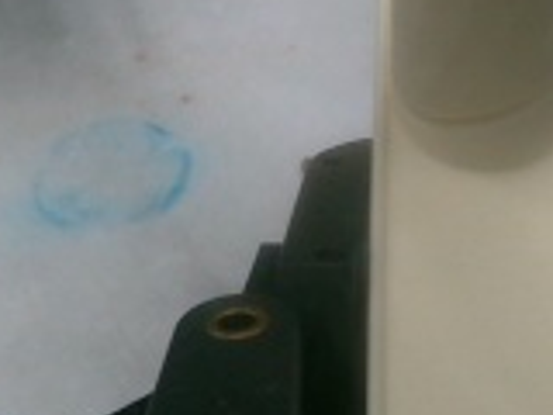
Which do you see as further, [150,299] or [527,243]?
[150,299]

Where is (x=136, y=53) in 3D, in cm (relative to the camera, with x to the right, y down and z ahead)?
(-4.9, -5.5, 28.0)

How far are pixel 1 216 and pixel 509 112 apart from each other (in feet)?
0.62

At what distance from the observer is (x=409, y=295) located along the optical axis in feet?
0.27

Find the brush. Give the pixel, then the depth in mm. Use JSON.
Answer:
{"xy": [489, 340], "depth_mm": 77}

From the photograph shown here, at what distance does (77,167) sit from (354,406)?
18.8 centimetres

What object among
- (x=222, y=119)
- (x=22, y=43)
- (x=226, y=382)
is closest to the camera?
(x=226, y=382)

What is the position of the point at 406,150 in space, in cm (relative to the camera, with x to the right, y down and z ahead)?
(1.7, -0.7, 9.4)

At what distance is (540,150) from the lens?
0.295 ft

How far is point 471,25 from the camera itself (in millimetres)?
80

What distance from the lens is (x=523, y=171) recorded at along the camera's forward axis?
8.9 cm

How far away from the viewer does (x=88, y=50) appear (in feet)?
0.93

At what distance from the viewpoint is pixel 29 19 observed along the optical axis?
300 mm

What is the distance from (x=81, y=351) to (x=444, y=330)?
0.15 metres

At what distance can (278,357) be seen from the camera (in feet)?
0.23

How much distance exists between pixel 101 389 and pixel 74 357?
13mm

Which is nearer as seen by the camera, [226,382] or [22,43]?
[226,382]

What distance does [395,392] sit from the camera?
0.08m
